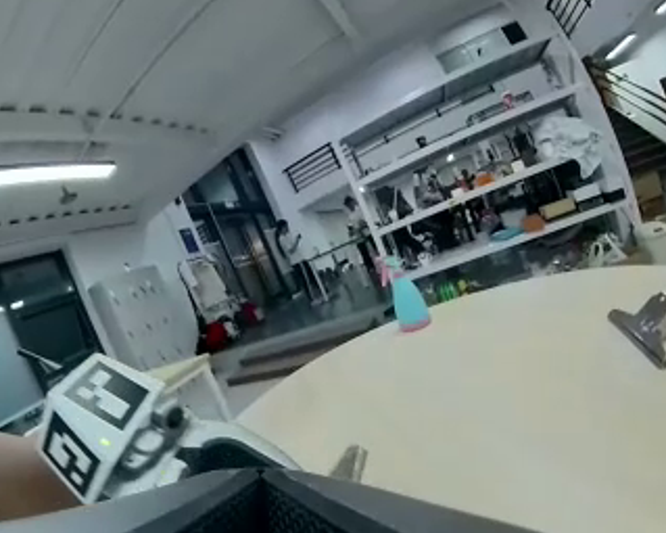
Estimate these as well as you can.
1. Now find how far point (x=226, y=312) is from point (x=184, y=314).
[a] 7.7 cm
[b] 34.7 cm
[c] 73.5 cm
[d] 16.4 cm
[c] 73.5 cm
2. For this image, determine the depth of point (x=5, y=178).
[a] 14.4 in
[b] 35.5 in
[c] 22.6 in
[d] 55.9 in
[d] 55.9 in
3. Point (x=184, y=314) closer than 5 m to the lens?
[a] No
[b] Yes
[b] Yes
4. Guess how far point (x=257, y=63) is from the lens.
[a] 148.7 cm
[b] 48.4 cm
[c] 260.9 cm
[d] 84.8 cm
[c] 260.9 cm
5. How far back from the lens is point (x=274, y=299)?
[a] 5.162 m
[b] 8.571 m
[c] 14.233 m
[a] 5.162 m
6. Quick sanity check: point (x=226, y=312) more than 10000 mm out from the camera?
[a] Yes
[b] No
[b] No
